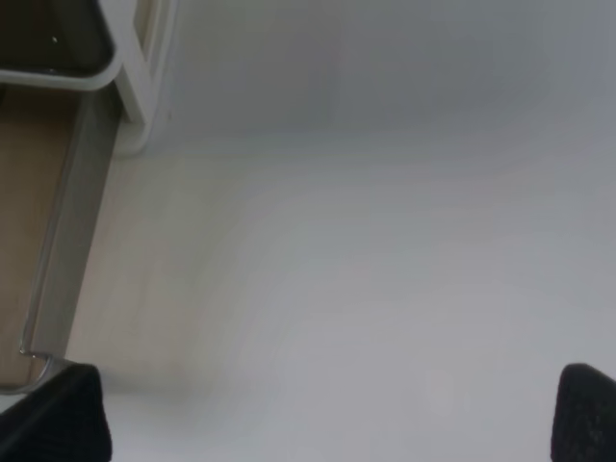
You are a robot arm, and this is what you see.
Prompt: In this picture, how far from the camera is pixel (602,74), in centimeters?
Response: 49.6 cm from the camera.

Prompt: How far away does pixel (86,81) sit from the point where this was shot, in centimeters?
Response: The depth is 33.2 cm.

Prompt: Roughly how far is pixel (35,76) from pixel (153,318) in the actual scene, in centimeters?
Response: My estimate is 16.7 cm.

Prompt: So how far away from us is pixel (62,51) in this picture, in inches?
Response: Around 12.6 in.

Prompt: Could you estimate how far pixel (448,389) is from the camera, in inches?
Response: Roughly 16.2 in from the viewpoint.

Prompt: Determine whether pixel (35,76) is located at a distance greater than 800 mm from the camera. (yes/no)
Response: no

